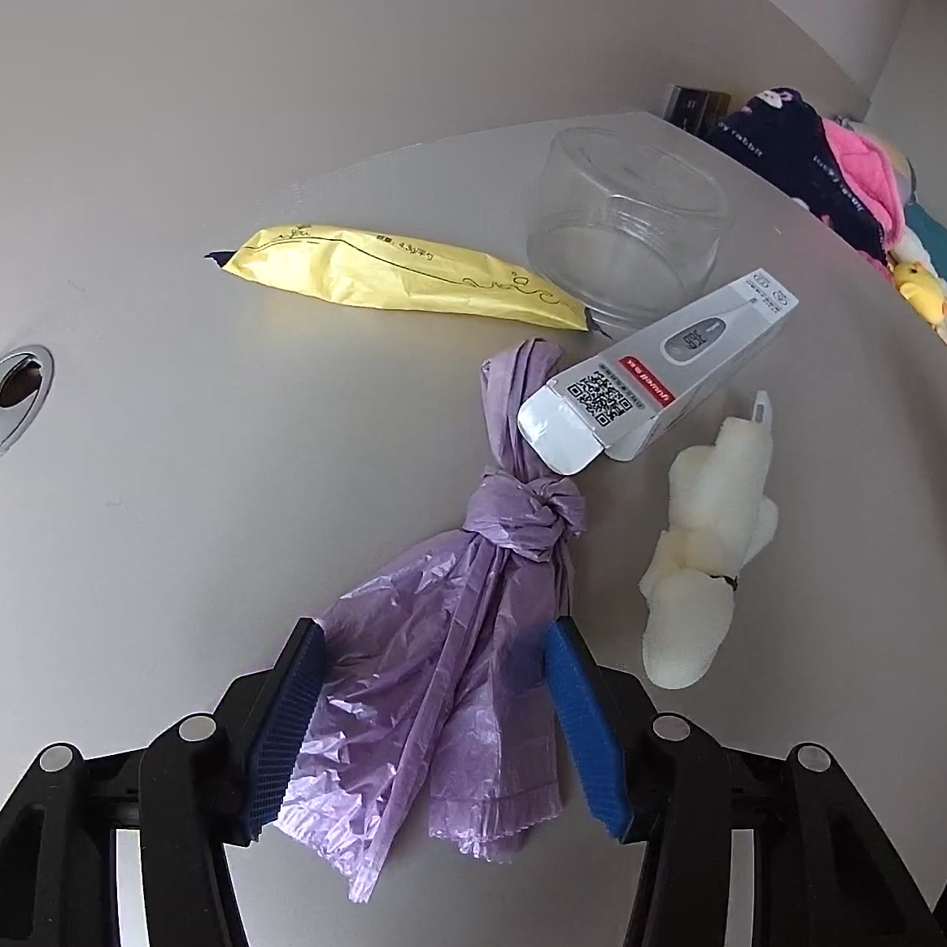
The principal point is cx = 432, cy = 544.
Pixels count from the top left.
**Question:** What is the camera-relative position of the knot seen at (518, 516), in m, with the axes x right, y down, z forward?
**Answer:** (0.021, -0.001, 0.134)

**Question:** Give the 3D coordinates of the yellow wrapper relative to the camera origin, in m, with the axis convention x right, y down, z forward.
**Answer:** (-0.024, -0.087, 0.159)

